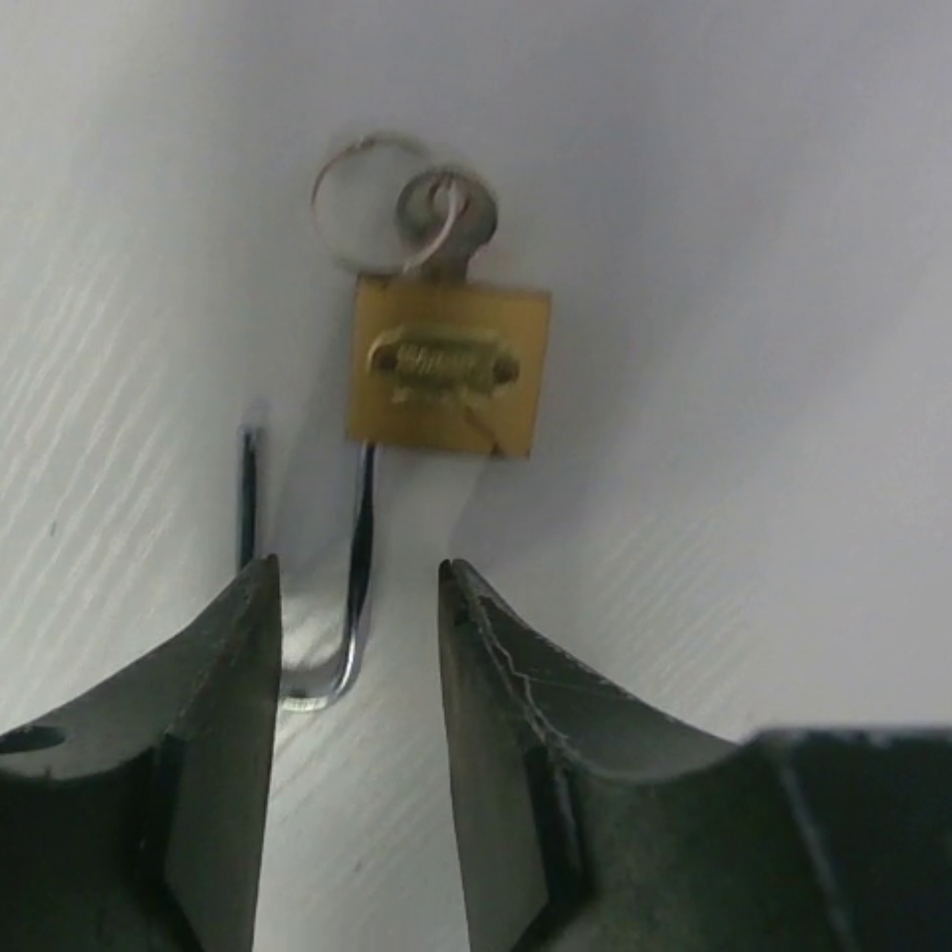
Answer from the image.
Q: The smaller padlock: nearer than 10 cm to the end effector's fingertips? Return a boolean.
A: true
